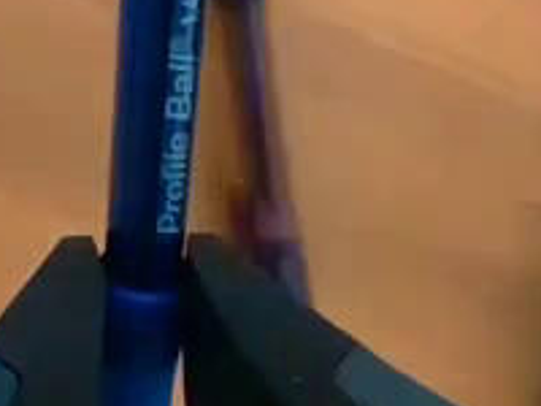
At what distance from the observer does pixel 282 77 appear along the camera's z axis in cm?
19.3

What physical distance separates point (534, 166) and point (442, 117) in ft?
0.086

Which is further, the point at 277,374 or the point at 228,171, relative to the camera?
the point at 228,171

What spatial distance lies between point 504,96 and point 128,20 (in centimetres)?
14.0

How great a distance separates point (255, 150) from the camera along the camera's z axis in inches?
7.42

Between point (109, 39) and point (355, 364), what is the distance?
116mm

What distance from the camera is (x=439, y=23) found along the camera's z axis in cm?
20.7

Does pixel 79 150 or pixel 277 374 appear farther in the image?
pixel 79 150

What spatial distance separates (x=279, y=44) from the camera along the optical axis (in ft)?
0.630

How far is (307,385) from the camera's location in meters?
0.074

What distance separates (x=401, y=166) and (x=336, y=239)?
0.87 inches

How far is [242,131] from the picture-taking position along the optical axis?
0.618ft

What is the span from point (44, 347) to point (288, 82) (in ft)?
0.418

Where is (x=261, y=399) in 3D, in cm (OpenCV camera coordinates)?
(-0.1, 1.7, 7.8)

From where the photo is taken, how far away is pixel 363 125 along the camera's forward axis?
202 mm

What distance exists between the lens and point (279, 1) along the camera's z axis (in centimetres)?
19.1

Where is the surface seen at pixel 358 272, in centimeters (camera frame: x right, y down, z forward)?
(1.8, 1.5, 20.5)

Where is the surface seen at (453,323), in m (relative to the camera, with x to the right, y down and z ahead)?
(0.039, 0.027, 0.216)

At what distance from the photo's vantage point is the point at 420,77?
20.6cm
